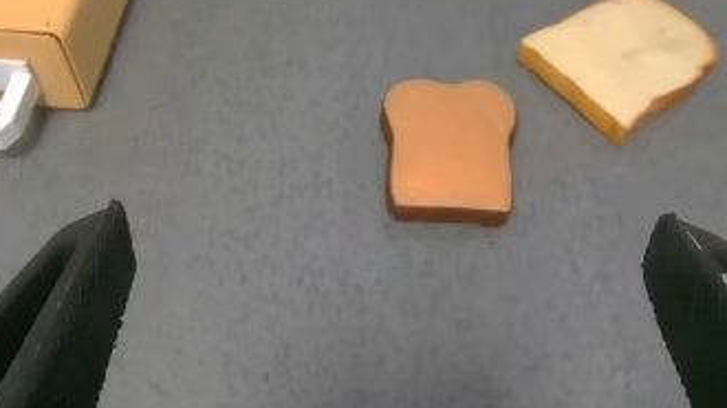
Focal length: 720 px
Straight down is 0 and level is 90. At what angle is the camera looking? 36 degrees
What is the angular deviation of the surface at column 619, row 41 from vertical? 90 degrees
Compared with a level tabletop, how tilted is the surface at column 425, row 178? 2 degrees
